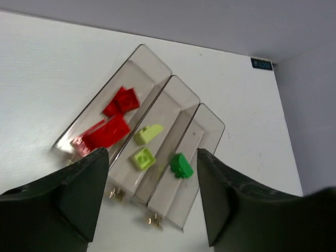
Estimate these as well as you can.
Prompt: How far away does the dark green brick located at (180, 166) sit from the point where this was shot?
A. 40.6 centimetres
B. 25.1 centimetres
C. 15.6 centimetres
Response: A

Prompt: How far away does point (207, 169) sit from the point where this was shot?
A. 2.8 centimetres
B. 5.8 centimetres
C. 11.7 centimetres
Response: C

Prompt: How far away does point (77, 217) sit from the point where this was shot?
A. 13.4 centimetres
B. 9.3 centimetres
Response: B

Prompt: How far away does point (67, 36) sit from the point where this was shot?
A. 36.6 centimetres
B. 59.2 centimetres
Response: A

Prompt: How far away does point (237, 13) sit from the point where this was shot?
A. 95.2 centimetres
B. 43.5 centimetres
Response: B

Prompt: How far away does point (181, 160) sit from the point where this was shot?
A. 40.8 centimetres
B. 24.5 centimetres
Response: A

